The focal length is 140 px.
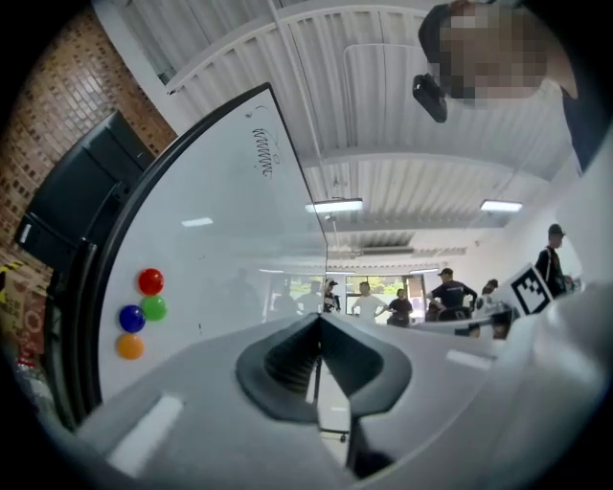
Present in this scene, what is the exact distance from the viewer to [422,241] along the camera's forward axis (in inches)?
114.01

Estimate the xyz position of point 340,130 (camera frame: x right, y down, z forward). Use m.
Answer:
(0.333, -1.156, 1.245)

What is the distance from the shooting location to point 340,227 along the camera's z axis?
2.697 meters

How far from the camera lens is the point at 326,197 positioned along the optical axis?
2.139 metres

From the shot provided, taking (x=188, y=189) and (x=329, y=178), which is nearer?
(x=188, y=189)

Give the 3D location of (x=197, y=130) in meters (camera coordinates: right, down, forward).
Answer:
(-0.154, -0.157, 0.141)

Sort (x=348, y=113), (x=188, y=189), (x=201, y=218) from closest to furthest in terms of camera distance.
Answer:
(x=188, y=189)
(x=201, y=218)
(x=348, y=113)

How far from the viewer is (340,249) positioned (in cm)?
358.6

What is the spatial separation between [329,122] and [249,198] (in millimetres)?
1484

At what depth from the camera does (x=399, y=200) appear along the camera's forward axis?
2.000 meters

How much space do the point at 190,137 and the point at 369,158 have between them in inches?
62.41

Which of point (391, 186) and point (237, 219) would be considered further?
point (391, 186)

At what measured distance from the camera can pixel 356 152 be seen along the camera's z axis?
4.292 ft

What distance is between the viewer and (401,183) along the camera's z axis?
5.641 feet

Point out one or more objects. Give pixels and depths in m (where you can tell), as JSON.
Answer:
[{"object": "whiteboard", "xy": [220, 268], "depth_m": 0.203}, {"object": "magnets", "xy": [139, 312]}]

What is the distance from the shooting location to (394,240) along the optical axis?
303.8 cm

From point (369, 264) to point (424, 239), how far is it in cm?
157.2

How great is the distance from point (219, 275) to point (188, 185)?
136mm
